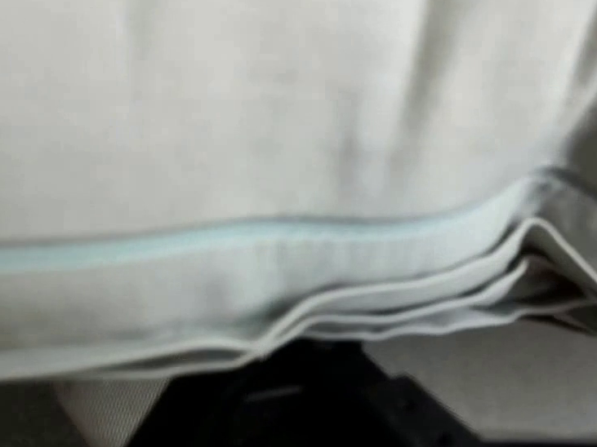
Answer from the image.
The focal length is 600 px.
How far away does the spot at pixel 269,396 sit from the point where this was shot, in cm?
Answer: 11.3 cm.
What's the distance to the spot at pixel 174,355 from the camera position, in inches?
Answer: 4.2 in.
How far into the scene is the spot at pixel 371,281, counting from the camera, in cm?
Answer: 11.3 cm.
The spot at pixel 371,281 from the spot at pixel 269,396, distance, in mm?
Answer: 29 mm.
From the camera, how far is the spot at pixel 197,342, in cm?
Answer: 10.6 cm.
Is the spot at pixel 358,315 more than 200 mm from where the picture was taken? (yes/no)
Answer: No.
